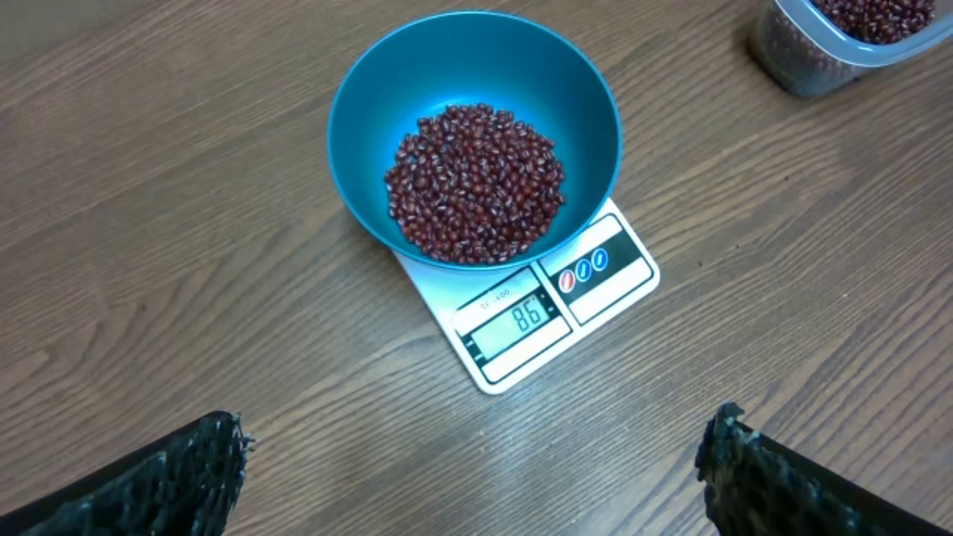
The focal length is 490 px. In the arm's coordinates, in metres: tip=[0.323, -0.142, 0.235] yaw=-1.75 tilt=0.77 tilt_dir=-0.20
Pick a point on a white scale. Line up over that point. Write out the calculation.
White scale: at (514, 313)
Spot straight below the gripper: (468, 432)
Gap right in the image ≈ 0.030 m
Gap up in the image ≈ 0.078 m
Image right, in the arm's axes = (cos(yaw), sin(yaw)) = (cos(-1.75), sin(-1.75)) = (-0.178, -0.984)
Image up, in the arm's axes = (-sin(yaw), cos(yaw)) = (0.984, -0.178)
Move = gap right × image right + gap up × image up = 0.030 × (-0.178, -0.984) + 0.078 × (0.984, -0.178) = (0.071, -0.043) m
New position = tip + move = (0.323, -0.142) + (0.071, -0.043) = (0.394, -0.185) m
Length of the move = √(0.071² + (-0.043)²) = 0.083 m
Lined up to begin with (within 0.02 m)? 0.083 ≥ 0.02, so no
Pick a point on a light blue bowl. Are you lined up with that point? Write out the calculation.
Light blue bowl: at (468, 57)
Spot straight below the gripper: (468, 432)
Gap right in the image ≈ -0.005 m
Gap up in the image ≈ 0.239 m
Image right, in the arm's axes = (cos(yaw), sin(yaw)) = (cos(-1.75), sin(-1.75)) = (-0.178, -0.984)
Image up, in the arm's axes = (-sin(yaw), cos(yaw)) = (0.984, -0.178)
Move = gap right × image right + gap up × image up = -0.005 × (-0.178, -0.984) + 0.239 × (0.984, -0.178) = (0.236, -0.038) m
New position = tip + move = (0.323, -0.142) + (0.236, -0.038) = (0.559, -0.180) m
Length of the move = √(0.236² + (-0.038)²) = 0.239 m
Lined up (within 0.02 m)? 0.239 ≥ 0.02, so no
